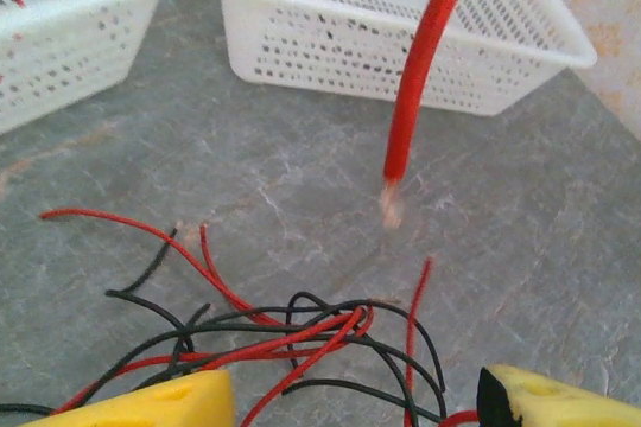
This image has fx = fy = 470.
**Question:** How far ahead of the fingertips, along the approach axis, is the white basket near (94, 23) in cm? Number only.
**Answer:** 20.5

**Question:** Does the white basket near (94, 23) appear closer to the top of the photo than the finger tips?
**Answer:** yes

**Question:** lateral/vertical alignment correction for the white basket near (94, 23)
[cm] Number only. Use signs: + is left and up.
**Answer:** [+14.4, +5.8]

